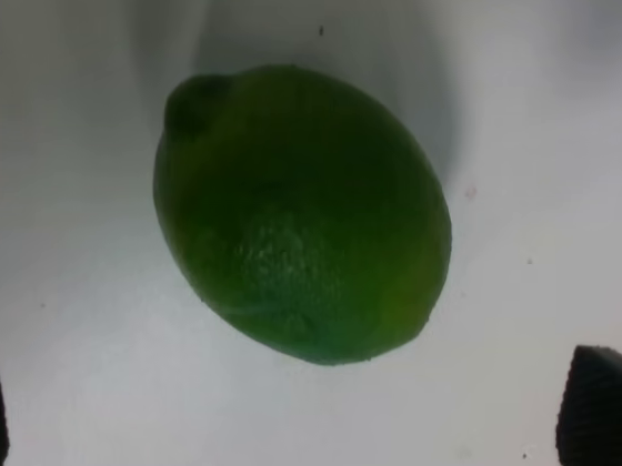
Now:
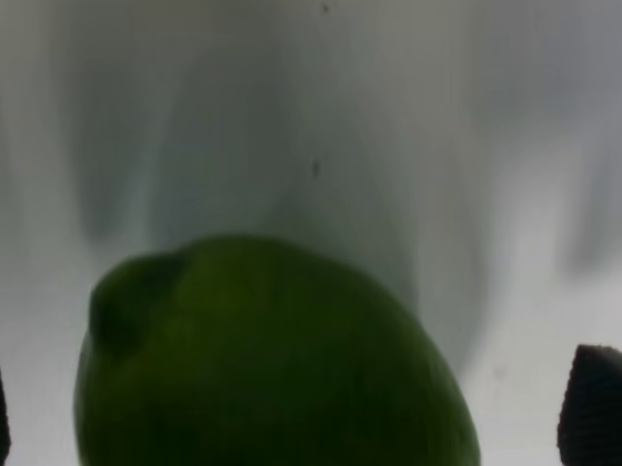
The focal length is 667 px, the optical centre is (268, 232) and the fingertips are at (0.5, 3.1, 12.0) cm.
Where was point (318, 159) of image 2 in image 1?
[324, 24]
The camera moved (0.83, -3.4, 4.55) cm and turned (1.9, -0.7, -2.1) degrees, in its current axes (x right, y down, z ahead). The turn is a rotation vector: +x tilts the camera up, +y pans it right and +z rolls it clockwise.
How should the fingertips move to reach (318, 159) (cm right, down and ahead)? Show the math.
Same point in image 1: (324, 24)
Lens distortion: small
Without the rotation = (324, 24) rotated by (-1.9, 0.7, 2.1) degrees = (339, 50)
Parallax in y = 50 - 159 = -109 px
Pixels from centre = 50 - 232 = -182 px
Depth = (focal length * move down - pixels from centre * move ahead) / parallax = (667 * (-3.4) - (-182) * 4.55) / (-109) = (-2267.8 - (-828.1)) / (-109) = -1439.7 / (-109) = 13.2 cm
Right of the camera = (x - centre x) * depth / focal length = (318 - 268) * 13.2 / 667 = 1.0 cm
Down from the camera = (y - centre y) * depth / focal length = (159 - 232) * 13.2 / 667 = -1.4 cm
From the fingertips = (right, down, depth) - fingertips = (1.0, -1.4, 13.2) - (0.5, 3.1, 12.0) = (0.5, -4.5, 1.2) cm
Between the fingers? no
